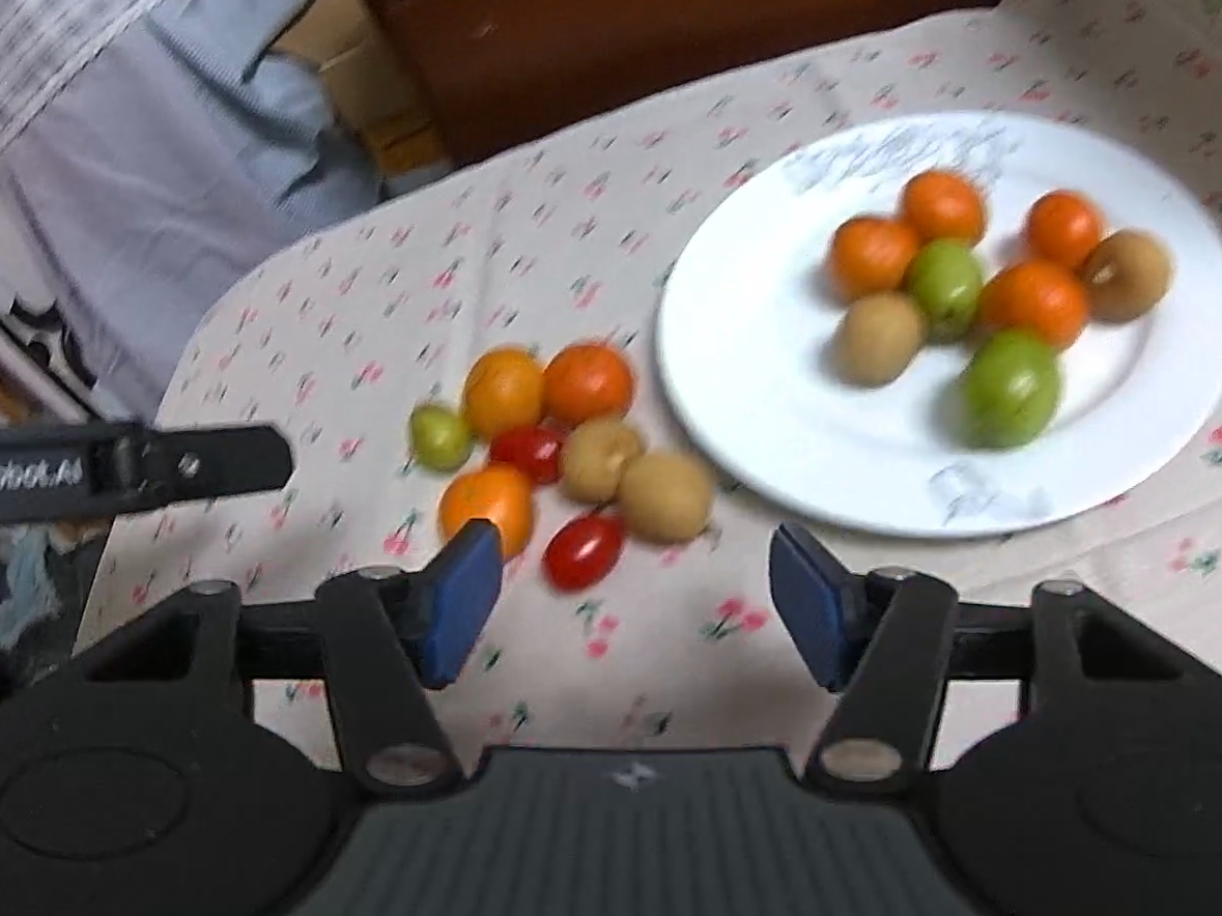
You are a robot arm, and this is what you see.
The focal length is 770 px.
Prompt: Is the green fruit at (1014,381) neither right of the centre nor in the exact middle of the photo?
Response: no

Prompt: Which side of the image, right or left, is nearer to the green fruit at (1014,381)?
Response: right

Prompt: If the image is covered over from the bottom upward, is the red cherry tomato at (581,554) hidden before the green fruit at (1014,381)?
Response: yes

